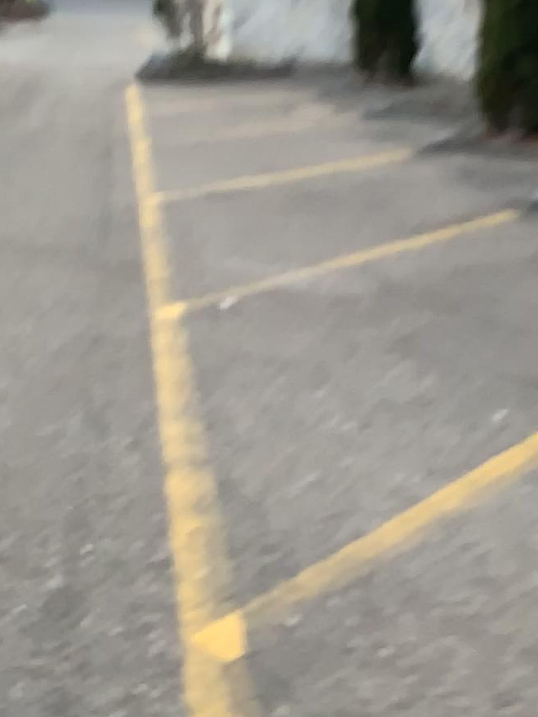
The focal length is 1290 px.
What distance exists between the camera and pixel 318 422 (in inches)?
181

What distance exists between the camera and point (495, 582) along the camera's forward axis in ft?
11.3

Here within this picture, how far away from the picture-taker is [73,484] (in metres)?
4.07

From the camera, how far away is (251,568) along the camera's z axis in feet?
11.5

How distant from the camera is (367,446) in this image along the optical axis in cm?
437

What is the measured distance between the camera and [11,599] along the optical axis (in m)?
3.34

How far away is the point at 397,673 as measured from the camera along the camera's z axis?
298 centimetres
